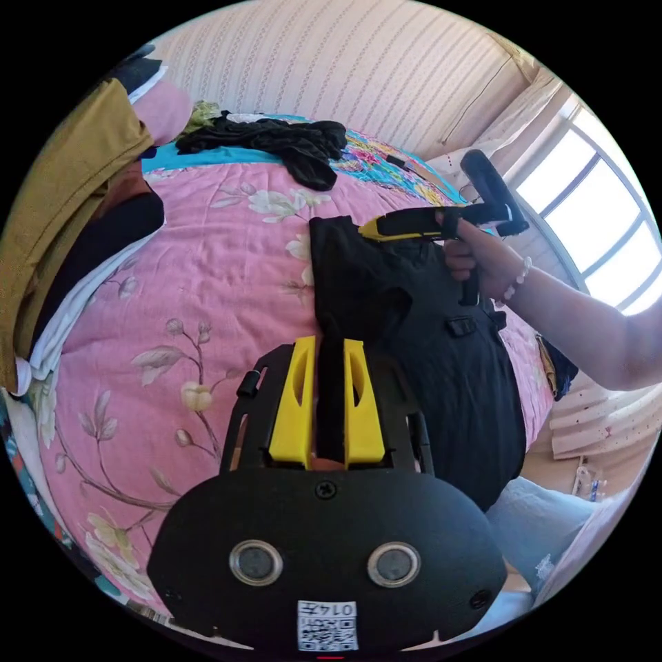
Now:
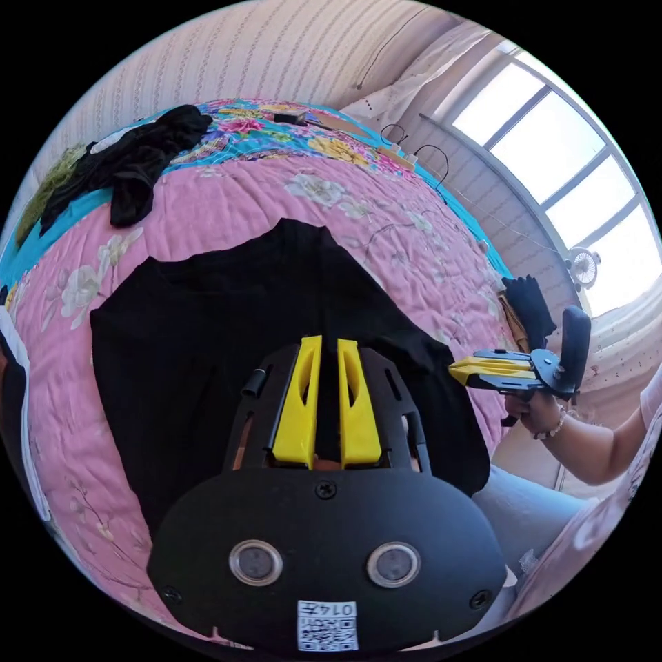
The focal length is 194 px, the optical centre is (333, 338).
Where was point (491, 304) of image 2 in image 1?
[530, 337]
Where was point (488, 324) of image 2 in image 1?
[528, 349]
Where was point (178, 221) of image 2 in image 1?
[357, 206]
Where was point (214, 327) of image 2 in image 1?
[393, 271]
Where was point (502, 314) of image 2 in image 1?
[537, 348]
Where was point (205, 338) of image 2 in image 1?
[389, 275]
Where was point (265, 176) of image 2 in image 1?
[400, 203]
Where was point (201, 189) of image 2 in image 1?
[363, 193]
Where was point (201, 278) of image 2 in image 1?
[383, 244]
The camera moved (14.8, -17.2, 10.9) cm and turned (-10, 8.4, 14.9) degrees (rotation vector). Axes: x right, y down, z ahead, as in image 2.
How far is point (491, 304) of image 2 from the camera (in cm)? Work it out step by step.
Same point in image 1: (530, 337)
Lens distortion: too large to triangulate
Estimated depth ≈ 46.5 cm
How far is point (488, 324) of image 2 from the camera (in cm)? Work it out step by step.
Same point in image 1: (528, 349)
Lens distortion: too large to triangulate
Estimated depth ≈ 41.7 cm
